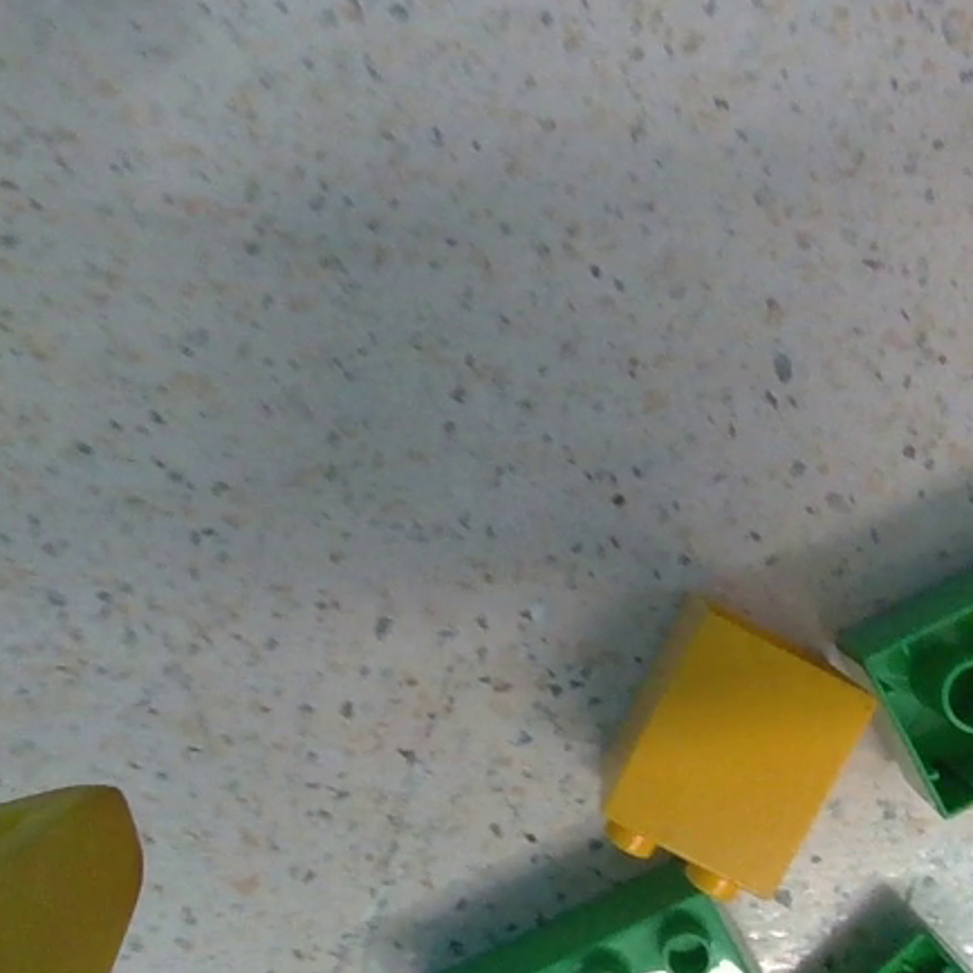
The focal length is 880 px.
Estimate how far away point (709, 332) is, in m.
0.172
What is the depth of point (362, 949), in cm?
17.9
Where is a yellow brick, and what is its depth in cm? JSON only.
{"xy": [736, 756], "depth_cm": 14.3}
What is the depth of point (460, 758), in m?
0.177
